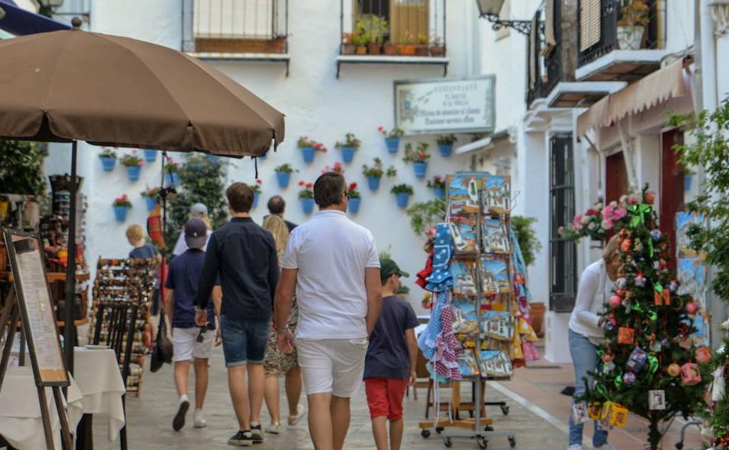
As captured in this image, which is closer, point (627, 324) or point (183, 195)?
point (627, 324)

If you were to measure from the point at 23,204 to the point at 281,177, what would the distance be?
26.2ft

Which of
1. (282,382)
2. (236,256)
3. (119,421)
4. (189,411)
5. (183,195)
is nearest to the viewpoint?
(119,421)

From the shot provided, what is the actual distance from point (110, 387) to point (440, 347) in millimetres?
3310

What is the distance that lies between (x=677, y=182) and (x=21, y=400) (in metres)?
9.83

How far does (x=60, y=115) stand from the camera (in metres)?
6.44

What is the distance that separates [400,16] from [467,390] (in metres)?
11.9

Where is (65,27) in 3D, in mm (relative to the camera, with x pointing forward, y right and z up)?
(14245, -3215, 2120)

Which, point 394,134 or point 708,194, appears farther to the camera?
point 394,134

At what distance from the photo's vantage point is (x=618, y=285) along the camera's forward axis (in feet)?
31.1

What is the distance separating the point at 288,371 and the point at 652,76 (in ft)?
16.6

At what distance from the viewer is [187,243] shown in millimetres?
11678

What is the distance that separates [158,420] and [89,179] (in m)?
12.8

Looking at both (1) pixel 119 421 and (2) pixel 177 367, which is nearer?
(1) pixel 119 421

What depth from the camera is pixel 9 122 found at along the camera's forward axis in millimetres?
6453

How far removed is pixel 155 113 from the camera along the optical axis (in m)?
6.56

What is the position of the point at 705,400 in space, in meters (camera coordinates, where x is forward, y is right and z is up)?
(8.10, 2.07, -1.06)

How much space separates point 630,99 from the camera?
14216mm

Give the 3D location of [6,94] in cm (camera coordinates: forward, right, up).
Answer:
(657, -177, 65)

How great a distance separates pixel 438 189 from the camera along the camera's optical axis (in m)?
24.6

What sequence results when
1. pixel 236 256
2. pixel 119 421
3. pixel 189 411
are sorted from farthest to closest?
1. pixel 189 411
2. pixel 236 256
3. pixel 119 421

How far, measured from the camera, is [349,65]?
24.5 meters

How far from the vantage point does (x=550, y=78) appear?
18116 mm
